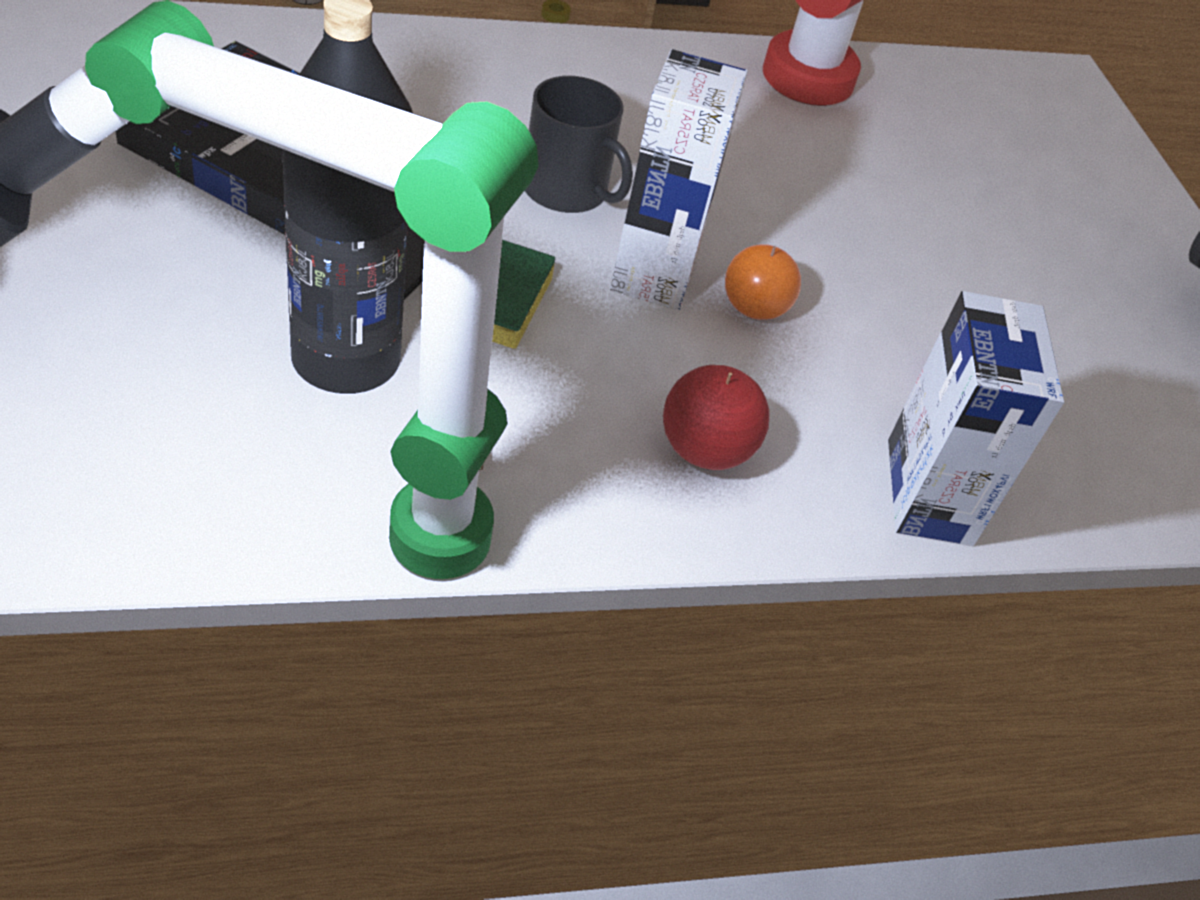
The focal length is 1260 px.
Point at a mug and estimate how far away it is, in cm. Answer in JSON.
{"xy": [577, 149], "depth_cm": 113.4}
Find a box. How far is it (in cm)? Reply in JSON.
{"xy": [676, 176], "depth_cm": 102.0}
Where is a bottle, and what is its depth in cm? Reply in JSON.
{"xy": [345, 231], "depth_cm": 87.2}
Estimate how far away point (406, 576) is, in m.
0.891
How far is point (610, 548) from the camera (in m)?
0.935
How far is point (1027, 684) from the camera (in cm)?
196.0
